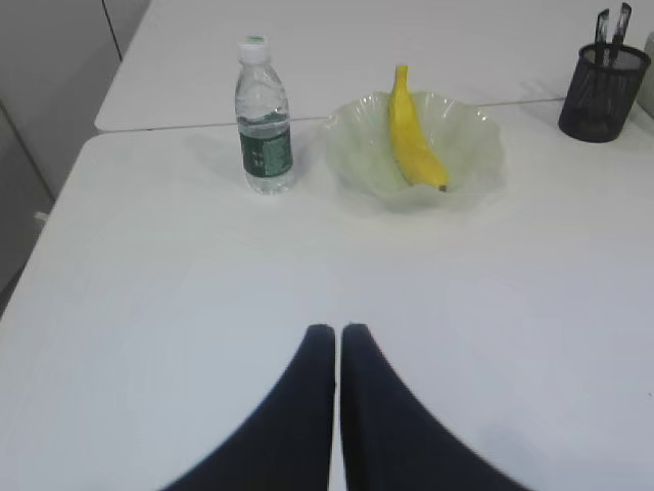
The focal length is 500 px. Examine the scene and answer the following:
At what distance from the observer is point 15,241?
1378mm

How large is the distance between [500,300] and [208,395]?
0.273m

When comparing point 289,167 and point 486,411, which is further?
point 289,167

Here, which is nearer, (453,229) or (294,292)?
(294,292)

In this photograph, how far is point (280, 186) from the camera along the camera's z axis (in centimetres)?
58.9

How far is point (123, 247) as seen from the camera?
0.539 metres

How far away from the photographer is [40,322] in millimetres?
468

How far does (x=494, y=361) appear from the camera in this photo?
42.4 centimetres

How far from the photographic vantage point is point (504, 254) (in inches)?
20.25

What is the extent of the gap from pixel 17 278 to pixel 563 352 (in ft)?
4.583

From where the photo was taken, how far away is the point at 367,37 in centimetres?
93.3

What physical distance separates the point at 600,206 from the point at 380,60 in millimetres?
449

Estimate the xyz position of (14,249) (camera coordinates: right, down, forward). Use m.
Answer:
(-0.848, 0.055, 1.375)

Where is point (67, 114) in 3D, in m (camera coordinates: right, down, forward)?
(-0.684, -0.301, 1.334)

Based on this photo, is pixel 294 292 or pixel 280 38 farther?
pixel 280 38

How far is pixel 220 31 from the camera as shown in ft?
3.179

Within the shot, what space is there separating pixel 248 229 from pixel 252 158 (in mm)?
79
